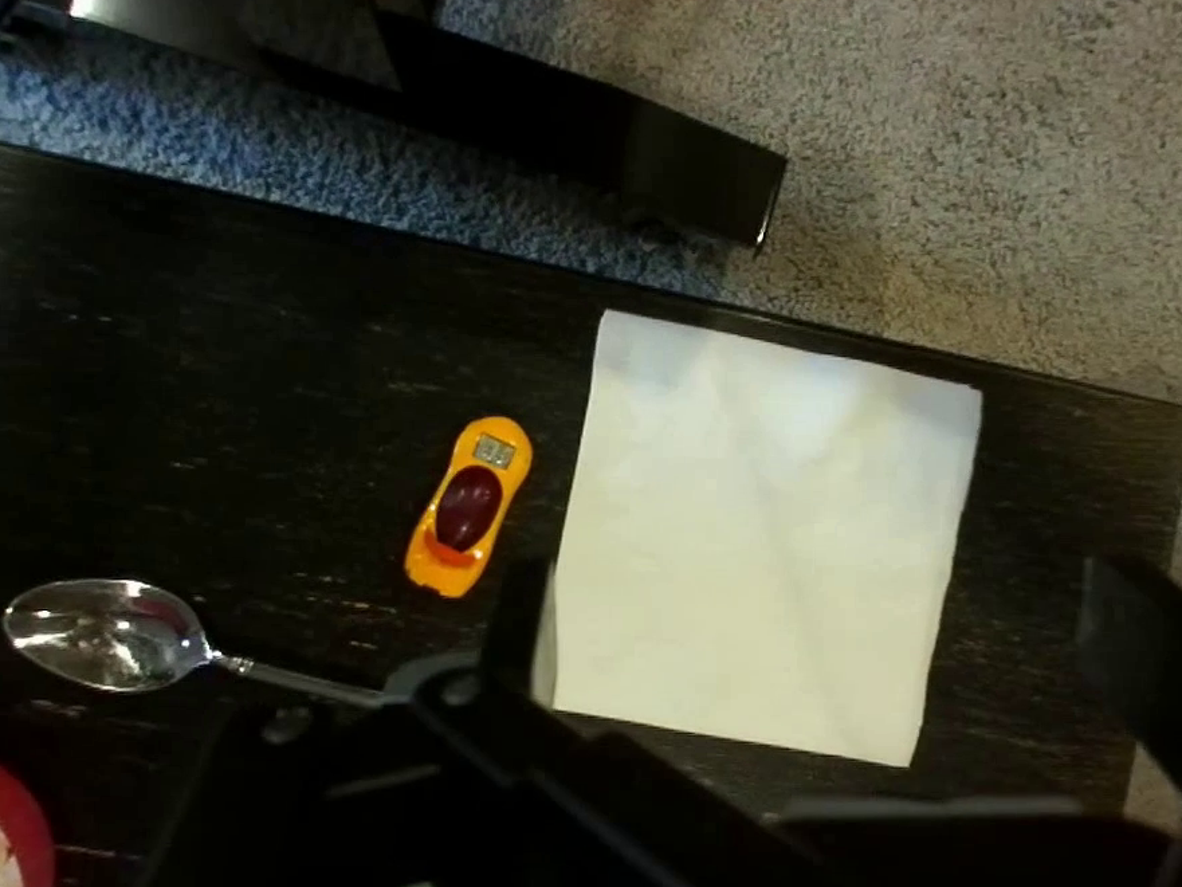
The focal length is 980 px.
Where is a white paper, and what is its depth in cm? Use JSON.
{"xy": [765, 536], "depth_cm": 41.3}
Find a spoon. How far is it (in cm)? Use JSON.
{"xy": [109, 635], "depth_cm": 37.5}
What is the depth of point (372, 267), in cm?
39.6
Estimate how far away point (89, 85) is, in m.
0.774
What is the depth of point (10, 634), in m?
0.369
